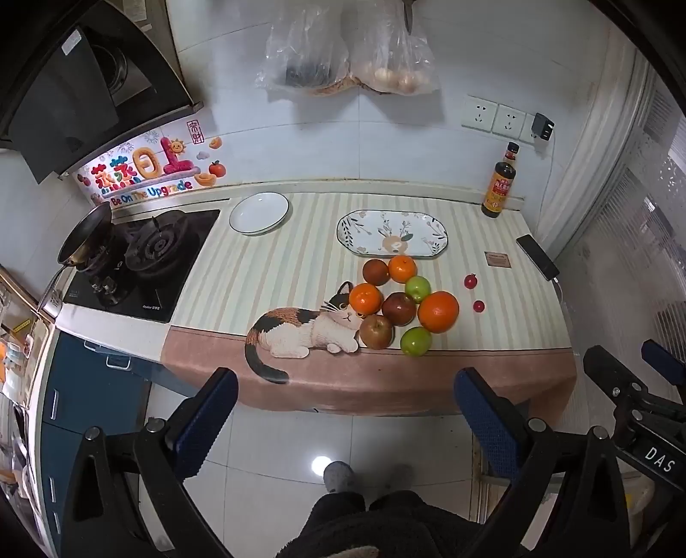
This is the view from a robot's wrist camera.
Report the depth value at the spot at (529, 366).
449 mm

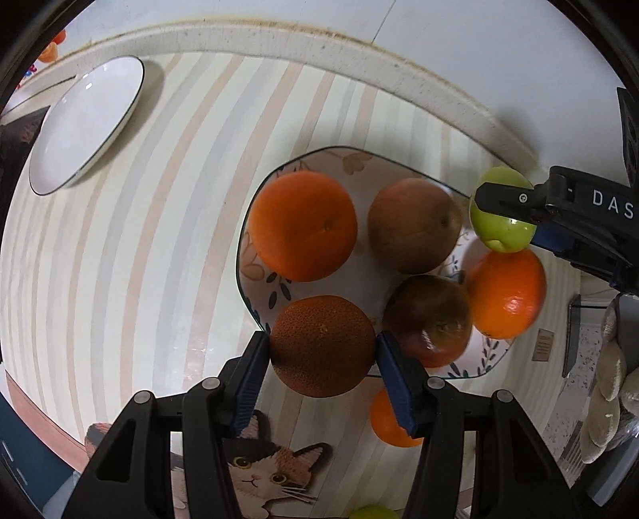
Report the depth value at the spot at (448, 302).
134 mm

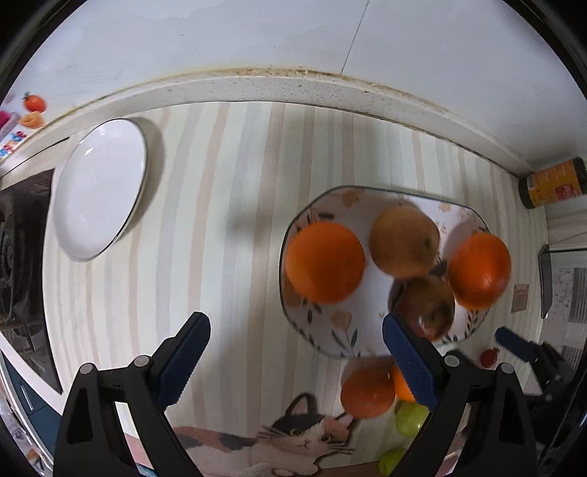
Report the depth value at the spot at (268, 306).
209 mm

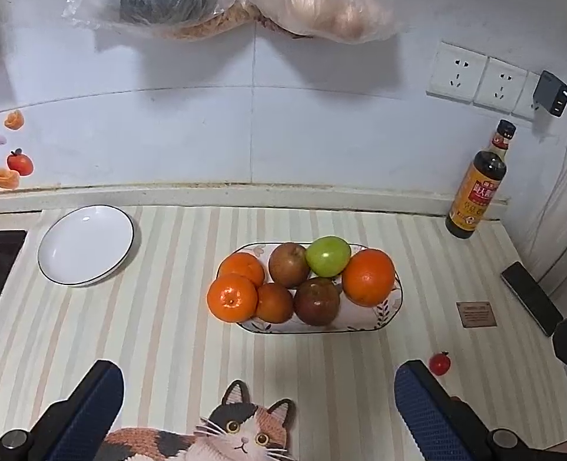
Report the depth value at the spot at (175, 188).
616 mm

